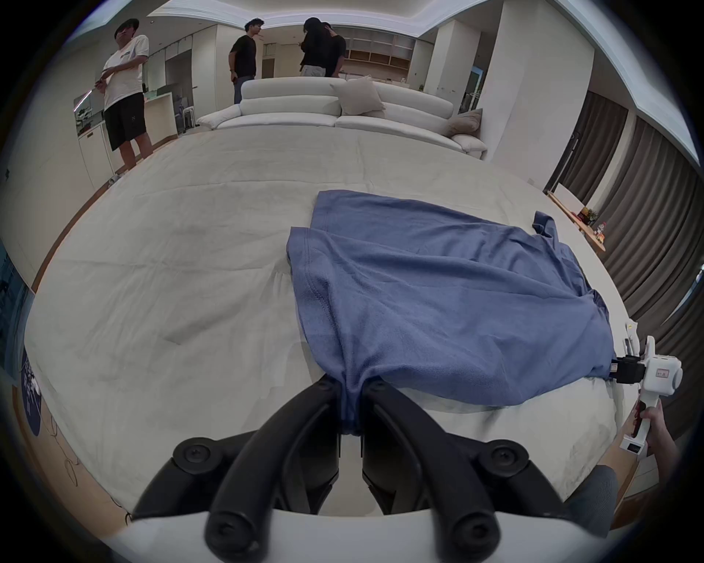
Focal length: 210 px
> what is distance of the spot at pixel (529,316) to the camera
19 centimetres
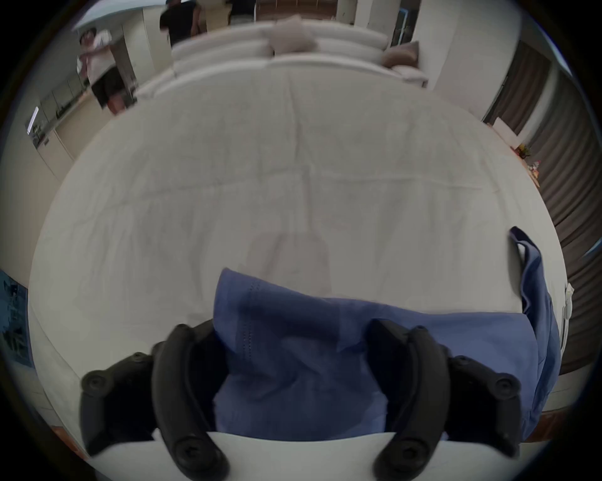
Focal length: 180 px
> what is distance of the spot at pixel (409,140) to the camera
19 centimetres
